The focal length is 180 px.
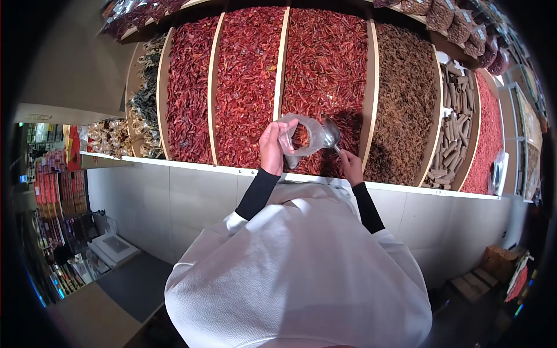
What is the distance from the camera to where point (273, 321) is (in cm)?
14.8

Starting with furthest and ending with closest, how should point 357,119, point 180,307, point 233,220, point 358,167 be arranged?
point 357,119
point 358,167
point 233,220
point 180,307

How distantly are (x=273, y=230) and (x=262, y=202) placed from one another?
0.11 meters

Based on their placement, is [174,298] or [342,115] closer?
[174,298]

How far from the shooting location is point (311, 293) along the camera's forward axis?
183 millimetres

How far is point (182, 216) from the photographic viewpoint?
1708 millimetres

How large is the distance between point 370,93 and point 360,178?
0.966 feet

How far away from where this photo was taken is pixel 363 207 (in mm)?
471

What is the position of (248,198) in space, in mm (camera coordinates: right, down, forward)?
(-81, 58, 412)

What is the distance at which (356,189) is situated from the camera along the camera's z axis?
0.49m

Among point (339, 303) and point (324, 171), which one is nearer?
point (339, 303)

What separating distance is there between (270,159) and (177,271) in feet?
0.96

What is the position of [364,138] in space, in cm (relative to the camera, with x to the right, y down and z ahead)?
(29.2, -12.6, 58.3)

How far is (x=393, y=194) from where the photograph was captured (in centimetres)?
146.8

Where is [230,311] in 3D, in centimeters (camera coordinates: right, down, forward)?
(-6.3, 16.4, 15.8)

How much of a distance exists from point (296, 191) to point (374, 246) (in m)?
0.31

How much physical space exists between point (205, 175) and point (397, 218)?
195.2cm

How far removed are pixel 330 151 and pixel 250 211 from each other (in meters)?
0.37

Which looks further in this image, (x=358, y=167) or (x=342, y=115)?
(x=342, y=115)

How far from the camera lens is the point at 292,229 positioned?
32.2cm

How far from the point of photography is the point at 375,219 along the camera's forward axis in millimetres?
447

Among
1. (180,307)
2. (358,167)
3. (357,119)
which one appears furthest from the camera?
(357,119)

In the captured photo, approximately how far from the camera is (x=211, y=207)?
1627mm
